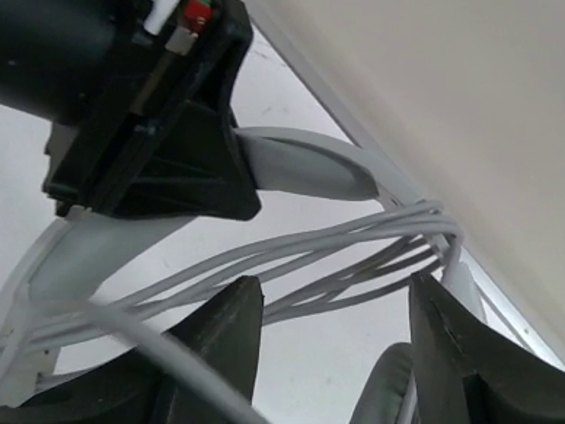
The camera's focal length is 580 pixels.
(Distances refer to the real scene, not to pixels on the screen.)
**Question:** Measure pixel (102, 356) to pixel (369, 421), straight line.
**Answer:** 40.5 cm.

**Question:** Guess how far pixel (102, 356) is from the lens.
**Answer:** 54.8 cm.

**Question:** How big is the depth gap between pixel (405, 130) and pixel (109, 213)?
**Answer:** 45.6 cm.

